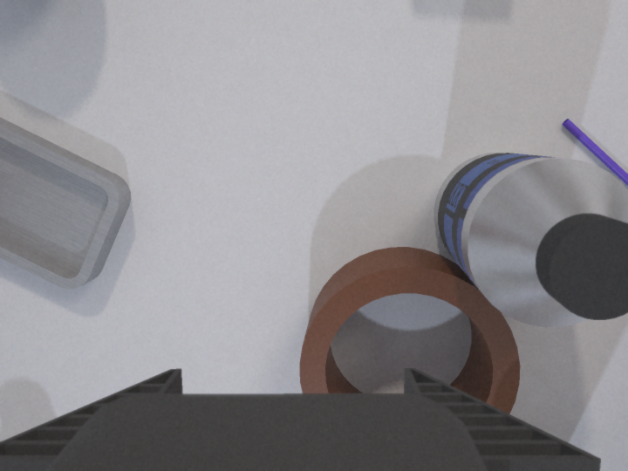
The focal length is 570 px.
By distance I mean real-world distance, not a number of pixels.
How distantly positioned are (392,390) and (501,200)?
153mm

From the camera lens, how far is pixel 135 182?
30.3cm

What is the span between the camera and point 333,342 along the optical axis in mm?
310

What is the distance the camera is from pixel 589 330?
0.980 feet

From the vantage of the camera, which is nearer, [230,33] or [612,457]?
[230,33]

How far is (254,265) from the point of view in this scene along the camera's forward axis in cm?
30.6

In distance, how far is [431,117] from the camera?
0.286m

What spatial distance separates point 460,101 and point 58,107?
0.208 metres

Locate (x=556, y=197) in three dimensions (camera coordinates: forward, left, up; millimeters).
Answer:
(185, -79, 12)

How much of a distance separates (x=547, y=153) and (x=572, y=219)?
0.415ft

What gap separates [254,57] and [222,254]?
0.341 ft

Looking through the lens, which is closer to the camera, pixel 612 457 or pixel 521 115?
pixel 521 115

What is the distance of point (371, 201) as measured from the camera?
0.970 ft

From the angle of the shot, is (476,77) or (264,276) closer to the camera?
(476,77)

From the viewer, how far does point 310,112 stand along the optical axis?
0.290 meters

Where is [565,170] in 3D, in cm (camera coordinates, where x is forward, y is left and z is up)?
(19.3, -8.6, 2.2)

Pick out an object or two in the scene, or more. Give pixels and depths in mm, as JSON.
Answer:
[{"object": "bottle", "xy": [538, 235], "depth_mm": 180}, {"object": "tray", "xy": [56, 208], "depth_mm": 305}]

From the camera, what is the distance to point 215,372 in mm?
318
